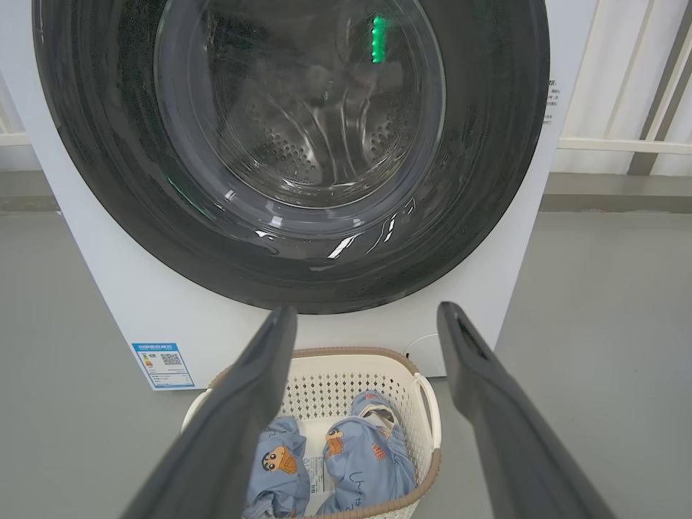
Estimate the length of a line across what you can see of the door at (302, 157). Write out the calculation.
Actual size ≈ 45.8 cm
Endpoints: (70, 157), (531, 157)
Size in pixels = 531 − 70 = 461 px
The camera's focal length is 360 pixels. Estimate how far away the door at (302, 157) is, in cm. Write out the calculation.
Depth = focal length × actual size ÷ size in pixels = 360 × 45.8 ÷ 461 = 35.8 cm
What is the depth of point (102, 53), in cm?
31.3
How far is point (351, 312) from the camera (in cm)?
46.4
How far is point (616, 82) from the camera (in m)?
1.21
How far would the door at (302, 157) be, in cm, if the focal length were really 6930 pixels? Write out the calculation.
Depth = focal length × actual size ÷ size in pixels = 6930 × 45.8 ÷ 461 = 688.5 cm
